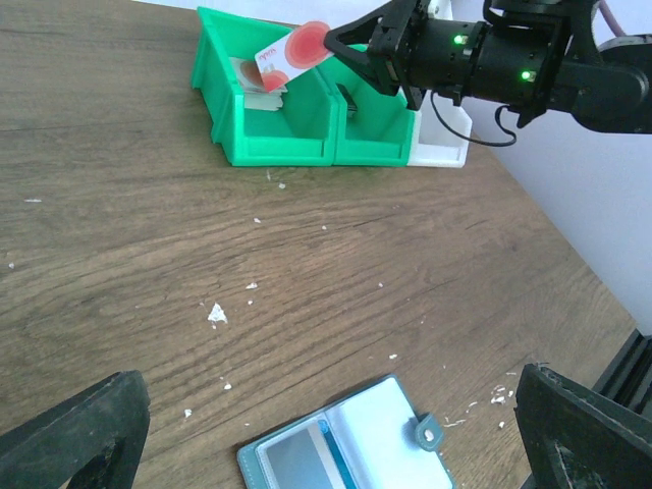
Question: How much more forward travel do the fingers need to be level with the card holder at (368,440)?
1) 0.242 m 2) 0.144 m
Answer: 2

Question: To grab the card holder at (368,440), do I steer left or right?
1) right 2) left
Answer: 1

